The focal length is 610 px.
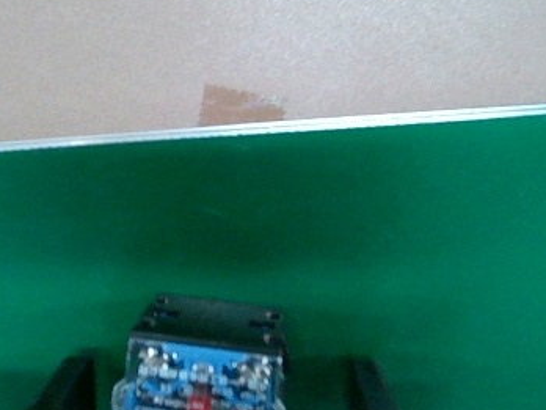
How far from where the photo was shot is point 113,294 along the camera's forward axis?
0.496 ft

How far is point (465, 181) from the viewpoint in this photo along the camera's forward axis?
0.465 feet

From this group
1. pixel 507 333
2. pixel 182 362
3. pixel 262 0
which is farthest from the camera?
pixel 262 0

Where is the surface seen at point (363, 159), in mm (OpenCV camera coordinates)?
(21, -11, 142)

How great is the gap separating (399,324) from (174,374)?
0.056 m

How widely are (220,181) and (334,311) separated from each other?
42 mm

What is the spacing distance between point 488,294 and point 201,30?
0.127 metres

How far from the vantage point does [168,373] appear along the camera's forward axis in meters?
0.129

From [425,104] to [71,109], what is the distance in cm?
12.5

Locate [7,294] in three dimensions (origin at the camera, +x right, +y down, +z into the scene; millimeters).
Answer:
(-67, 22, 152)

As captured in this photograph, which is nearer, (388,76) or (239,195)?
(239,195)

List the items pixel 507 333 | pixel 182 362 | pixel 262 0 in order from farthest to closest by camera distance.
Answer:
pixel 262 0 > pixel 507 333 > pixel 182 362

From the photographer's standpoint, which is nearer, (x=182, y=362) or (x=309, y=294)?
(x=182, y=362)

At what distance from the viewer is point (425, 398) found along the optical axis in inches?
6.03

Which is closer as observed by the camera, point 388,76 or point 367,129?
point 367,129

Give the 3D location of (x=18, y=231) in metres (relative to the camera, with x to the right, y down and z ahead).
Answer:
(-0.063, 0.006, 0.149)

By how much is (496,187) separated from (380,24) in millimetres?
87

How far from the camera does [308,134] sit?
0.463ft

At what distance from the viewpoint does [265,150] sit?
0.142 meters

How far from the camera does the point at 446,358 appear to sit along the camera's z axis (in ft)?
0.495

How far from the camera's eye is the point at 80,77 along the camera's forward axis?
212 millimetres

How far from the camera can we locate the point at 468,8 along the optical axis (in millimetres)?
202

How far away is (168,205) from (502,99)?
0.415 ft
